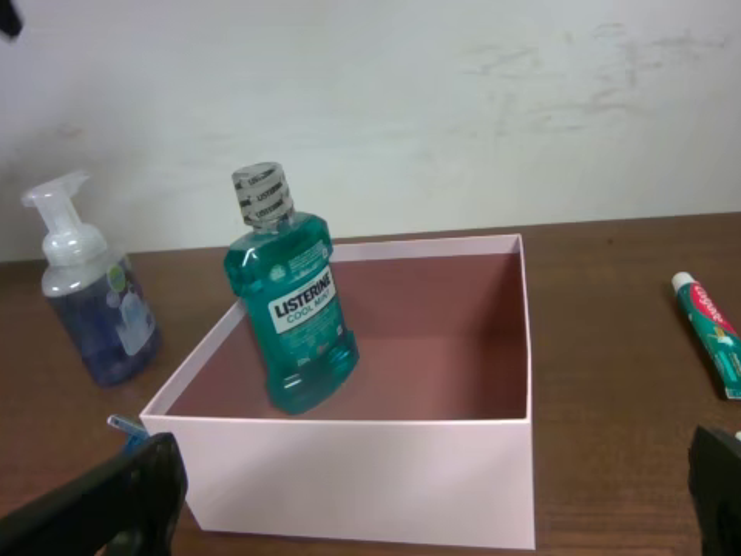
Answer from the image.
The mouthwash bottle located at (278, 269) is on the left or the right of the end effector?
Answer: left
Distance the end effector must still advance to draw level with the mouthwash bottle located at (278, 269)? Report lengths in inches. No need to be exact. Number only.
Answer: 9
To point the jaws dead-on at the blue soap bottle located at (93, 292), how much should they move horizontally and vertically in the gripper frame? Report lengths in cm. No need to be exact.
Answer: left 27, down 11
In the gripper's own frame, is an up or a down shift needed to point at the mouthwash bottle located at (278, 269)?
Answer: down
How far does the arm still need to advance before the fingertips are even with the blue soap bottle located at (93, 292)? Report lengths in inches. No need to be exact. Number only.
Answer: 11
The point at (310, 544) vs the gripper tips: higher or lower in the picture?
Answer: lower
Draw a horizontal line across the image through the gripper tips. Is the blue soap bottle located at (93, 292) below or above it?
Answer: above
